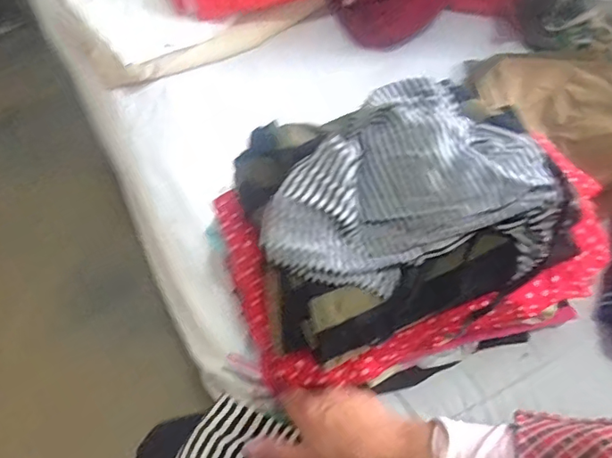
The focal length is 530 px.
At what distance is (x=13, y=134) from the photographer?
152.6 centimetres

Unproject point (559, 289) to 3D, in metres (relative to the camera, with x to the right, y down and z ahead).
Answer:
(0.213, 0.051, 0.445)

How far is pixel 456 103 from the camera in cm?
43.2

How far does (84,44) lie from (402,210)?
585 mm

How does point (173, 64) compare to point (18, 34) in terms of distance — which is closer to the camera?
point (173, 64)

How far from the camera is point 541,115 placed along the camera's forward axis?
2.183ft

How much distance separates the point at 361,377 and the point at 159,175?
0.404 metres

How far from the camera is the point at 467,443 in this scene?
1.189 ft

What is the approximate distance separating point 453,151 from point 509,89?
357mm

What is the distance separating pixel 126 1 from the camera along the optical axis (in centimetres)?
75.2

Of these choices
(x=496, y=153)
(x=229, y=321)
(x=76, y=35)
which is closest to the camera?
(x=496, y=153)

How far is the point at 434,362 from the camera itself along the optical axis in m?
0.518

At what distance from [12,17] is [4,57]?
0.121 meters

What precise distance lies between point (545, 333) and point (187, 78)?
1.950 feet

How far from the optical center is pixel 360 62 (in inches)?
30.83

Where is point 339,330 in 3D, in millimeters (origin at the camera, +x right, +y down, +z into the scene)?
(25, 75, 394)

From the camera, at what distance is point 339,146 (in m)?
0.381

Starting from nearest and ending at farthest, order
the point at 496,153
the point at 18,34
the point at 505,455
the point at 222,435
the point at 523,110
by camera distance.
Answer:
the point at 505,455, the point at 496,153, the point at 222,435, the point at 523,110, the point at 18,34

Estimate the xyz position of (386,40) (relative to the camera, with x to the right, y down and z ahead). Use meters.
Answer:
(0.117, -0.273, 0.767)

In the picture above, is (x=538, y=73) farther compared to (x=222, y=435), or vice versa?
(x=538, y=73)

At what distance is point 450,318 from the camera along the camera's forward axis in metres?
0.430

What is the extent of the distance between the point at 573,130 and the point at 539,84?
0.087 m

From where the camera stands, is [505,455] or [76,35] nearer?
[505,455]
